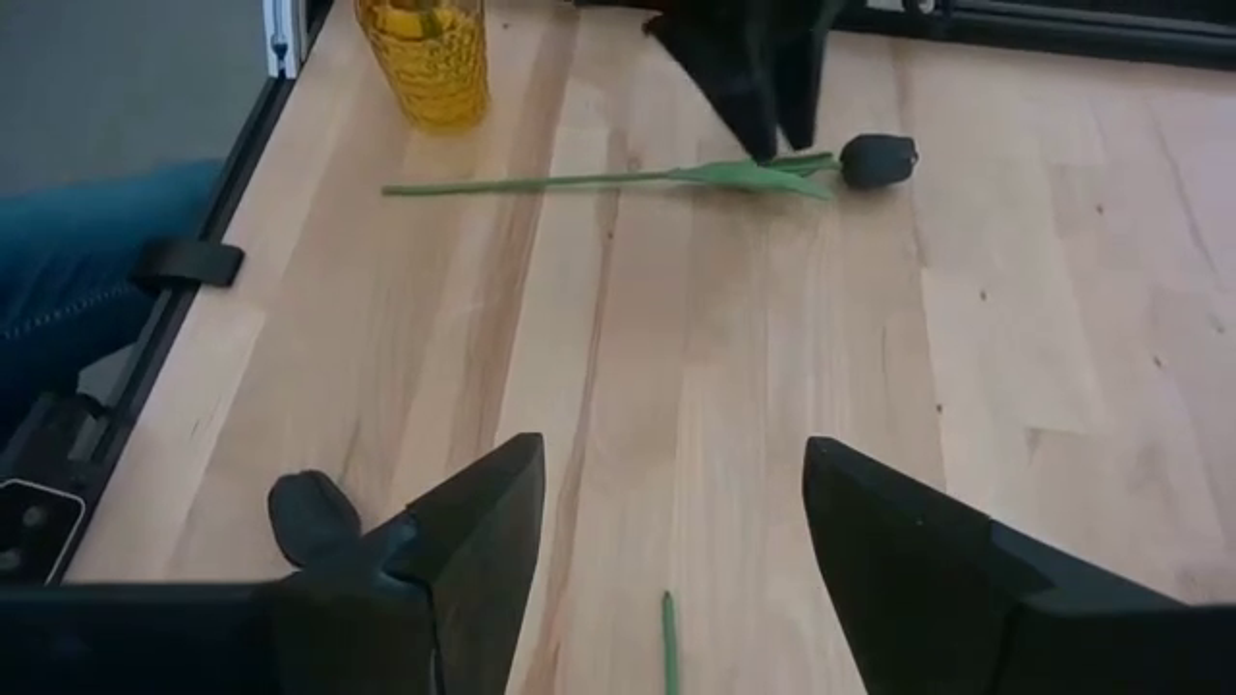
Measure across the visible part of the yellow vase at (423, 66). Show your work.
Real span ≈ 6.2 cm
Endpoints: (381, 66), (485, 66)
Span in the image = 485 - 381 = 104 px
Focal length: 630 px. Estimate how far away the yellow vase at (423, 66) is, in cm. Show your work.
Depth = focal length * real span / span in the image = 630 * 6.2 / 104 = 37.6 cm
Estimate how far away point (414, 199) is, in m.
0.389
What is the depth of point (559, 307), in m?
0.358
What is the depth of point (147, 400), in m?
0.325
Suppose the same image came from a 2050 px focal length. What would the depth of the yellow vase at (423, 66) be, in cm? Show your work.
Depth = focal length * real span / span in the image = 2050 * 6.2 / 104 = 122.2 cm
